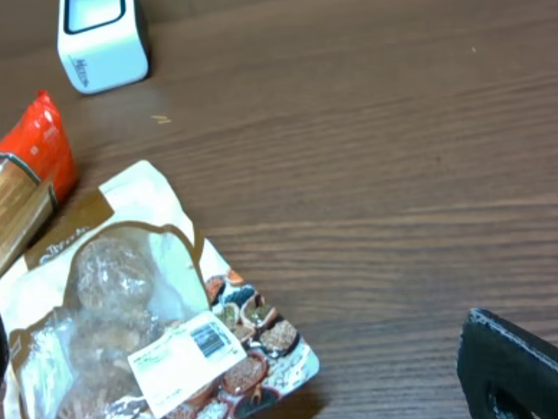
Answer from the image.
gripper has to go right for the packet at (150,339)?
no
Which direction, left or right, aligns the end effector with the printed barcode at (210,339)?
Left, no doubt.
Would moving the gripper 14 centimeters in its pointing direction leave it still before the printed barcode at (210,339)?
no
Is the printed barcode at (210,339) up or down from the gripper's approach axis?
Go down.
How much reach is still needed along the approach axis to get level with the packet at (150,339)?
Estimated 10.7 centimeters.
